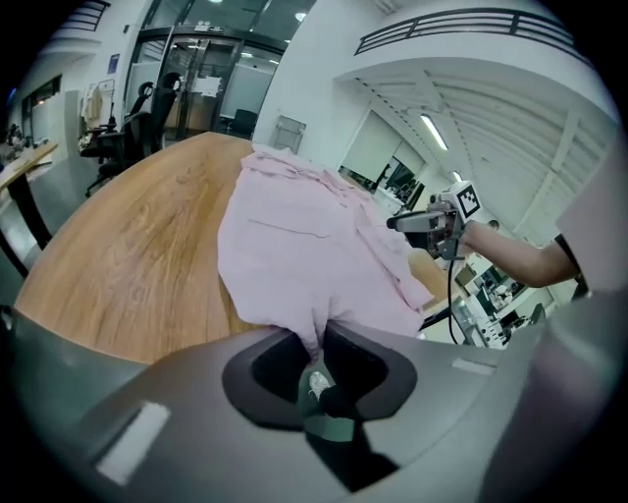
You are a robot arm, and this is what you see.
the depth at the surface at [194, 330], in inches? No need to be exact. approx. 4 in
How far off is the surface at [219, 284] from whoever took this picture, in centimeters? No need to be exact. approx. 14 cm
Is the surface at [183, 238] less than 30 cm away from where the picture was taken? yes
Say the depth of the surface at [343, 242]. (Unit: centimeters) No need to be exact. approx. 29 cm
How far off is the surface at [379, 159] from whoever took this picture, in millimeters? approx. 4128 mm
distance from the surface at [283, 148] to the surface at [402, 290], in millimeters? approx. 3794 mm
